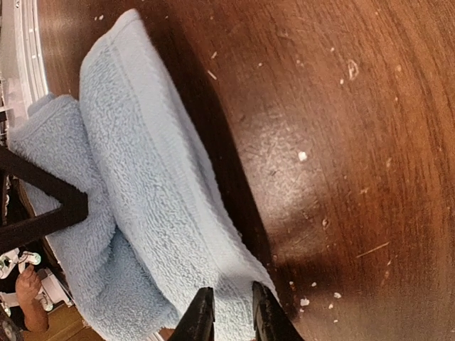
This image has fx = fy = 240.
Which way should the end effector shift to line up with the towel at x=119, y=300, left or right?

Left.

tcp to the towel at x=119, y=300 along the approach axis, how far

About 0.2 inches.

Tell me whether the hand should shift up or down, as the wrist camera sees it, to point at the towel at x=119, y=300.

Down.

